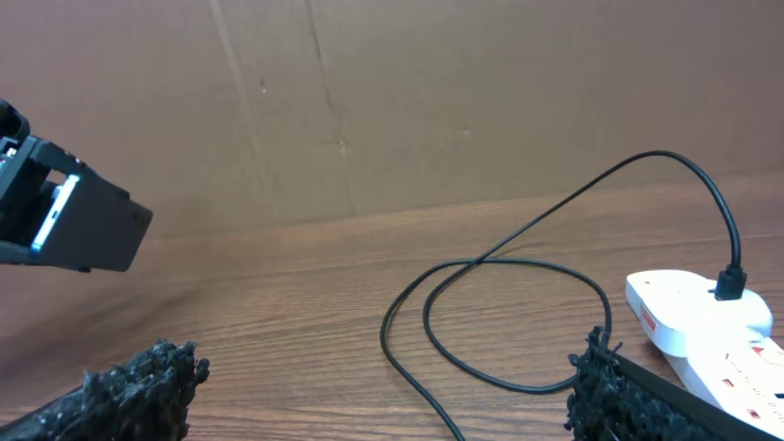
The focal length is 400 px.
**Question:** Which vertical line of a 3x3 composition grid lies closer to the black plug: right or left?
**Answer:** Right.

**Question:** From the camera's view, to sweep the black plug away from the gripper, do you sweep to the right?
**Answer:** Yes.

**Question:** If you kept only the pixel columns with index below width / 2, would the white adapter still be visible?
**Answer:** No.

